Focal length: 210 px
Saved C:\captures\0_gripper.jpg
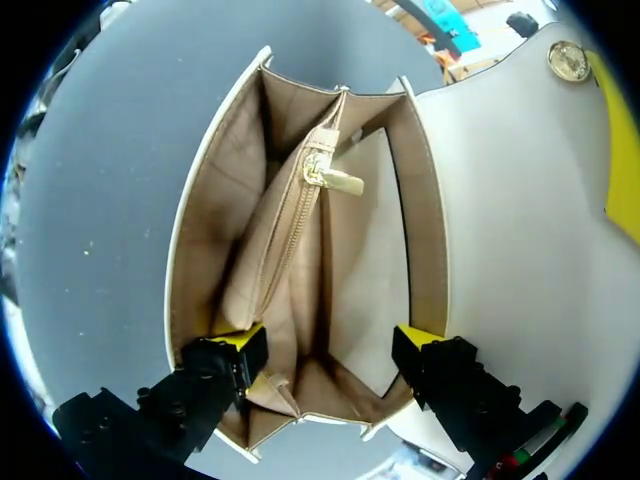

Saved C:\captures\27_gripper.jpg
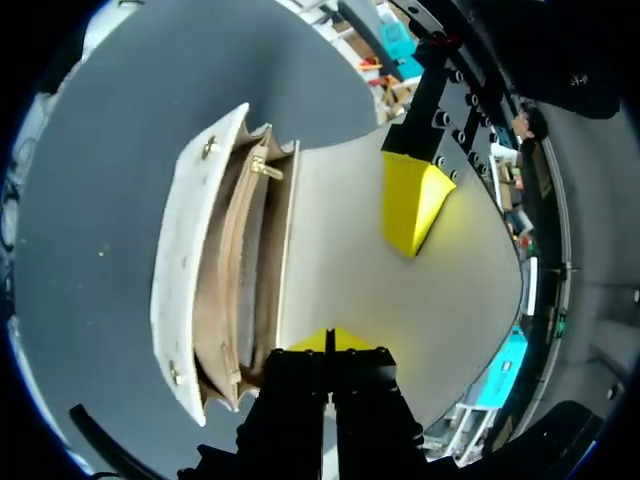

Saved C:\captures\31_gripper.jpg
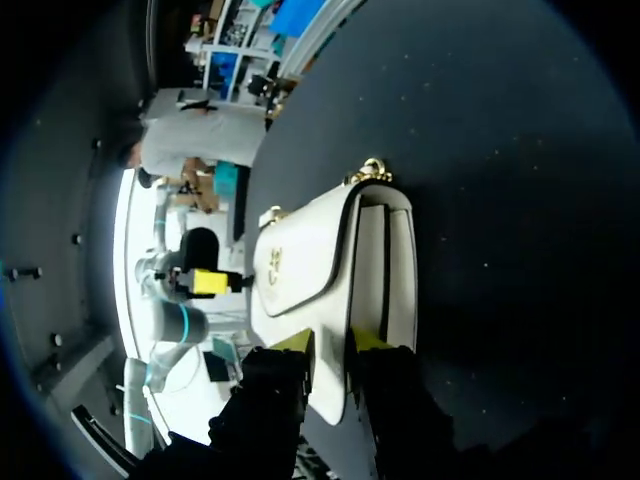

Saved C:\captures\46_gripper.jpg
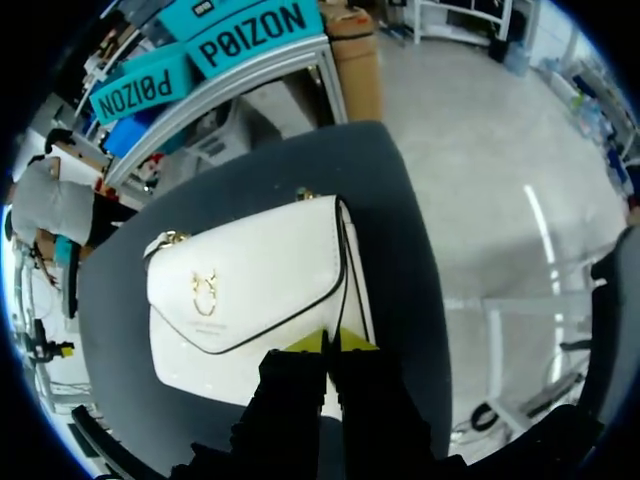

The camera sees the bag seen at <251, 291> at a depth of 14 centimeters.
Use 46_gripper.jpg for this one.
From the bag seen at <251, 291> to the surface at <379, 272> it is 10 centimeters.
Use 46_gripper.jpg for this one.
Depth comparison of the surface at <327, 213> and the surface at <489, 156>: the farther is the surface at <489, 156>.
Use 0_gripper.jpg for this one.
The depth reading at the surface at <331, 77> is 19 centimeters.
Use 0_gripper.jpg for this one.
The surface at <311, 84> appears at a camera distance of 18 centimeters.
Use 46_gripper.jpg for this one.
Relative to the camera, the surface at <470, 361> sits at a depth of 67 centimeters.
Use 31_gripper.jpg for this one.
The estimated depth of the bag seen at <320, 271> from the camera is 11 centimeters.
